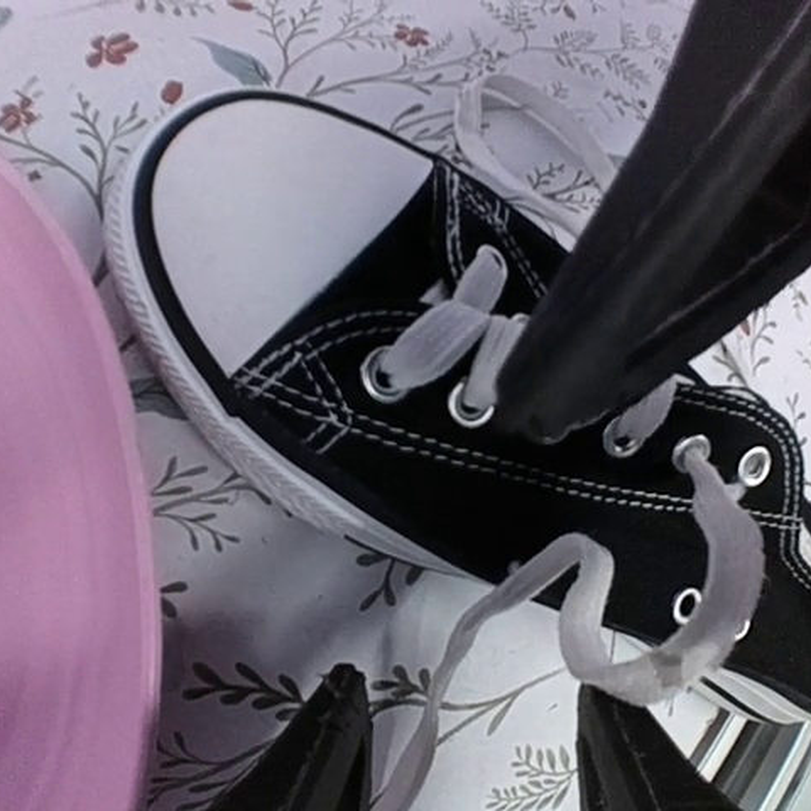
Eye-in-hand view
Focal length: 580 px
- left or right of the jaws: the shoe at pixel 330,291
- left
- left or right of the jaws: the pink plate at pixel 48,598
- left
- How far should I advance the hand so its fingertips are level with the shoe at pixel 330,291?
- 3.2cm
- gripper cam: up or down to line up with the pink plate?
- up
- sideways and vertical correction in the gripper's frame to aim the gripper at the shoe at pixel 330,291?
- 2.5cm to the left, 6.2cm up
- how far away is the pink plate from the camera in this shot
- 8.6cm
